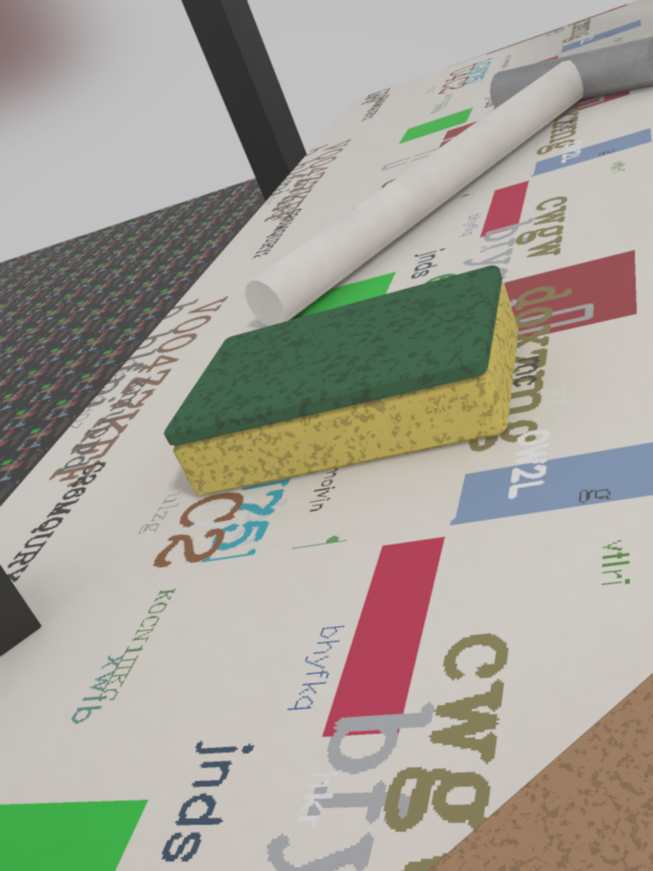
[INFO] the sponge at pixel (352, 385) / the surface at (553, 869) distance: 19.2 cm.
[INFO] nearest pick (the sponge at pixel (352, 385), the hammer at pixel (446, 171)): The sponge.
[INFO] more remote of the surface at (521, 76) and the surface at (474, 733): The surface at (521, 76).
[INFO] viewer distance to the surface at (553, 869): 11.2 cm.
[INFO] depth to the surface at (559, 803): 11.9 cm.
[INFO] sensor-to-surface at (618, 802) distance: 11.6 cm.
